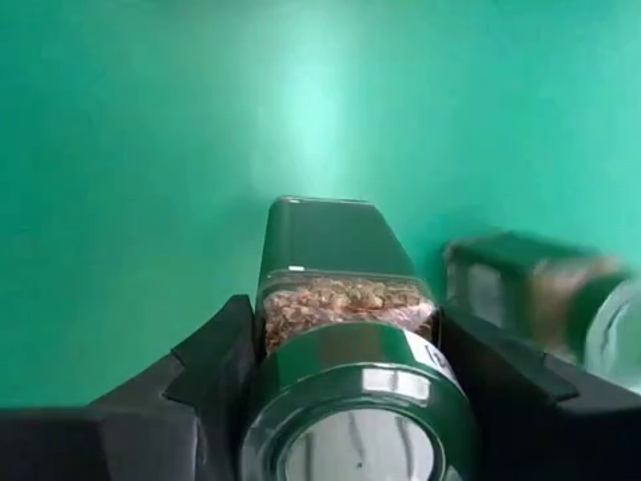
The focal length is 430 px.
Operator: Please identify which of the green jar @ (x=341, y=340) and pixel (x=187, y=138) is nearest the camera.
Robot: The green jar @ (x=341, y=340) sits closer.
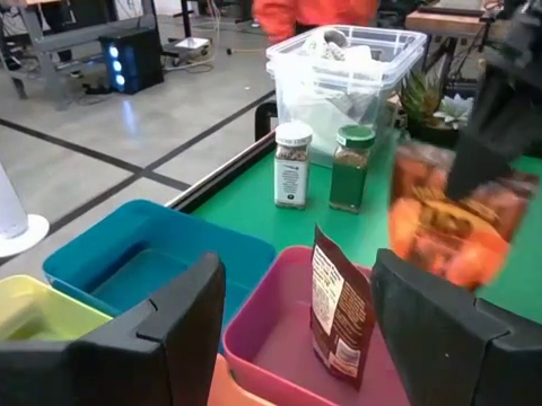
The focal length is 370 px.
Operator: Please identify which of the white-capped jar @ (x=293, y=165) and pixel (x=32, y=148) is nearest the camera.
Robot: The white-capped jar @ (x=293, y=165) sits closer.
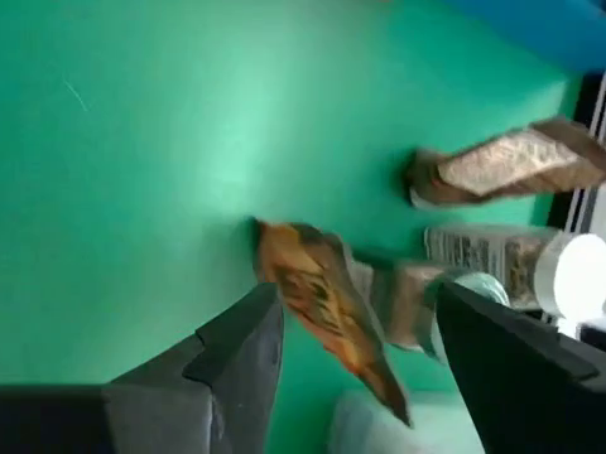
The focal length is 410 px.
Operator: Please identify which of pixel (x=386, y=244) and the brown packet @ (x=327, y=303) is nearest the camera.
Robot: The brown packet @ (x=327, y=303) sits closer.
